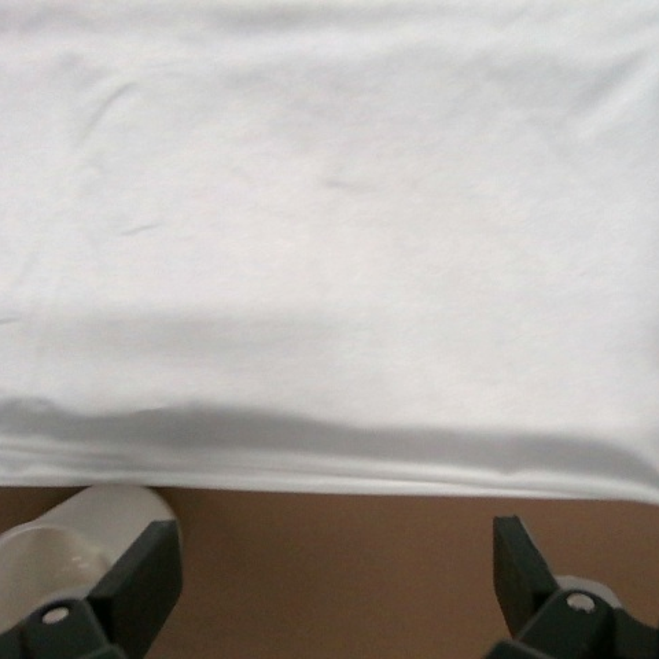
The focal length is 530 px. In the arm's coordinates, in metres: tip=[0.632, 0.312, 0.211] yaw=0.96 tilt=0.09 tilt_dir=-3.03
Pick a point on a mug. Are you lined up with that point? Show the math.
Mug: pixel (35, 566)
Going straight down, the gripper lands at: (372, 402)
Offset right in the picture: about -0.209 m
Offset up in the picture: about -0.092 m
Picture right, in the arm's axes = (cos(yaw), sin(yaw)) = (cos(0.96), sin(0.96)) = (0.574, 0.819)
Picture up, in the arm's axes = (-sin(yaw), cos(yaw)) = (-0.819, 0.574)
Move = offset right * picture right + offset up * picture up = -0.209 * (0.574, 0.819) + (-0.092) * (-0.819, 0.574) = (-0.045, -0.224) m
Target = tip + move = (0.632, 0.312) + (-0.045, -0.224) = (0.587, 0.088) m
Distance to move = sqrt((-0.045)^2 + (-0.224)^2) = 0.228 m
Lined up (within 0.02 m)? 0.228 >= 0.02, so no
